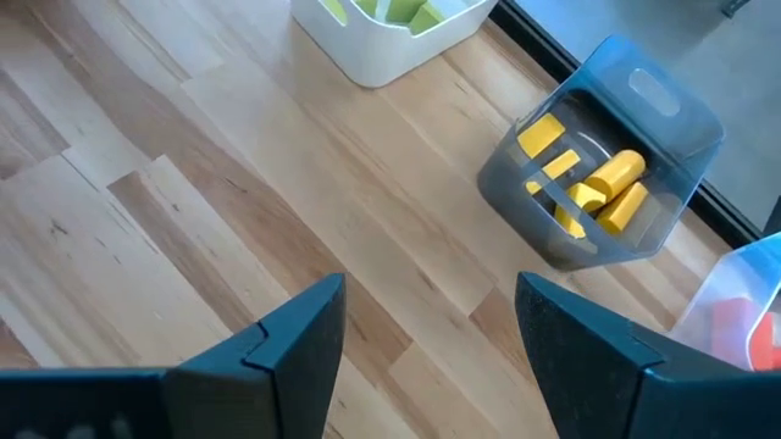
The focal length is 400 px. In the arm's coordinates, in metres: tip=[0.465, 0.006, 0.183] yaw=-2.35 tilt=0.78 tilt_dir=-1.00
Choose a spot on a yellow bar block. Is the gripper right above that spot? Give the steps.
Yellow bar block: at (614, 218)
Going straight down, the gripper lands at: (357, 347)
Gap right in the image ≈ 0.221 m
Gap up in the image ≈ 0.110 m
Image right, in the arm's axes = (cos(yaw), sin(yaw)) = (cos(-2.35), sin(-2.35)) = (-0.703, -0.711)
Image up, in the arm's axes = (-sin(yaw), cos(yaw)) = (0.711, -0.703)
Move = gap right × image right + gap up × image up = 0.221 × (-0.703, -0.711) + 0.110 × (0.711, -0.703) = (-0.077, -0.234) m
Target = tip + move = (0.465, 0.006) + (-0.077, -0.234) = (0.388, -0.228) m
Length of the move = √((-0.077)² + (-0.234)²) = 0.246 m
Lined up (within 0.02 m)? 0.246 ≥ 0.02, so no
